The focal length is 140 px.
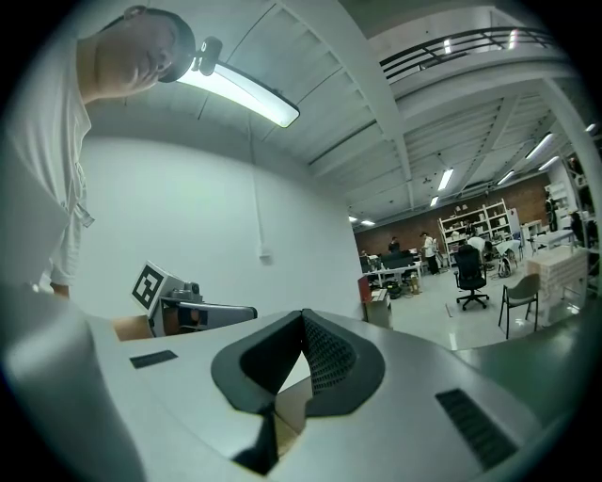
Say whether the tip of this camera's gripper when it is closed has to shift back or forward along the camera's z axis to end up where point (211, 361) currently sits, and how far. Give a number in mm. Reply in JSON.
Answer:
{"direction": "back", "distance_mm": 63}

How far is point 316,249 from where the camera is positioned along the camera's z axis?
63.64 inches

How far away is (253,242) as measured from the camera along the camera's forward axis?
1.062 m

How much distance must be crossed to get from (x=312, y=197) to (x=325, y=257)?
0.817 m

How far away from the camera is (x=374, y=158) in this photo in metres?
2.087

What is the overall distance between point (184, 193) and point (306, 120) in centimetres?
141.1

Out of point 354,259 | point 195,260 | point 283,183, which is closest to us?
point 195,260

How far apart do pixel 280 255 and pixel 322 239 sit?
2.302 feet

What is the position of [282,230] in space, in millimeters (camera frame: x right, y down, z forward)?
(-174, -101, 1315)

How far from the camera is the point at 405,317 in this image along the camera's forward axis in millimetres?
2156

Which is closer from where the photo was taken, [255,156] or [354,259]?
[255,156]

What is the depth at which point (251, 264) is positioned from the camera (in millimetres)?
1003

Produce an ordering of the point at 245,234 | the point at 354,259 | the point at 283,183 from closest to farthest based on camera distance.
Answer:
the point at 245,234
the point at 283,183
the point at 354,259

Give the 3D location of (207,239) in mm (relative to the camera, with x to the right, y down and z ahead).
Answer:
(-602, -9, 817)

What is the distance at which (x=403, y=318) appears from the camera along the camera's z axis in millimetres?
2160

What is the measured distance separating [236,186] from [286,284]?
0.919 meters

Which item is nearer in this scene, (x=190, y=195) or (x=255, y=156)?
(x=190, y=195)

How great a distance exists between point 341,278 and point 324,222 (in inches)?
31.26

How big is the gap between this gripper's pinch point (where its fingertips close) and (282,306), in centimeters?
110.7

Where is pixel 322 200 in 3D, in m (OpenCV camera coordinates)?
(0.303, -0.584, 2.018)

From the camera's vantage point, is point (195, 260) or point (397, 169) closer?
point (195, 260)

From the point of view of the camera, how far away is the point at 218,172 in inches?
38.38

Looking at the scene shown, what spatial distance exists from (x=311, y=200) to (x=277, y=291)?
121.4 cm

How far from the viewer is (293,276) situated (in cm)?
126.2

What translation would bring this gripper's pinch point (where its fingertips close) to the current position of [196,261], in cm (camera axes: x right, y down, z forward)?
(-62.3, 6.8, 62.9)

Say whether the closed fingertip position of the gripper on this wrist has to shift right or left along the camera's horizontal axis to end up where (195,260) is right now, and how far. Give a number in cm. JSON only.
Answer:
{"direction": "left", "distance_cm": 62.8}

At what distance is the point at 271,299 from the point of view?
1037mm
